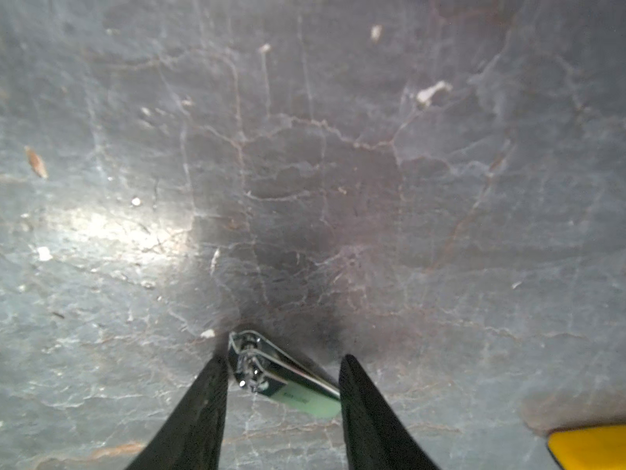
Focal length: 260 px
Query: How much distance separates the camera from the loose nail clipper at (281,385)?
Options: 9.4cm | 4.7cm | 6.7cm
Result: 9.4cm
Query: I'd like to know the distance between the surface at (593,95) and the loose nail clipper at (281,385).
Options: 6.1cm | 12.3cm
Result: 12.3cm
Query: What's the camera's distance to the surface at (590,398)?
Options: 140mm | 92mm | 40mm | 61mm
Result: 140mm
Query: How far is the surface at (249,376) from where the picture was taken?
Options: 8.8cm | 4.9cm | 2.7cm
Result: 8.8cm
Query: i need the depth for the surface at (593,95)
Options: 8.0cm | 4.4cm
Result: 8.0cm
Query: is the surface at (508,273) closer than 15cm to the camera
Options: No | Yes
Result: Yes
